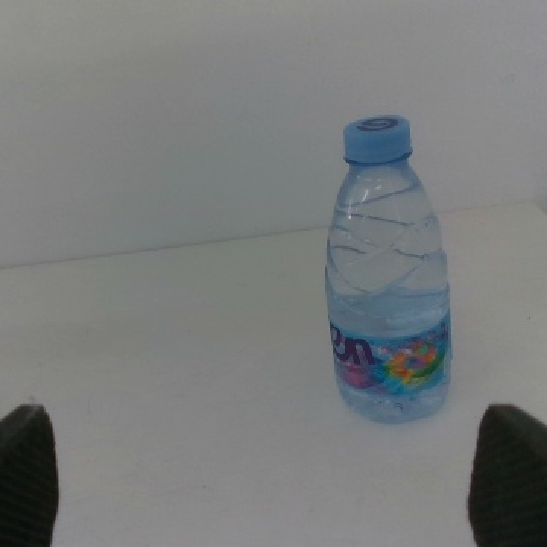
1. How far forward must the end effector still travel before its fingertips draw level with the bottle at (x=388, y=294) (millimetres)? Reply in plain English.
Depth-wise, along the approach, the bottle at (x=388, y=294) lies in front of the fingers by 210 mm.
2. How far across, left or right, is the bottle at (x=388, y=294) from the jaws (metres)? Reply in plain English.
For the fingers to line up with the bottle at (x=388, y=294), the hand should shift 0.070 m right.
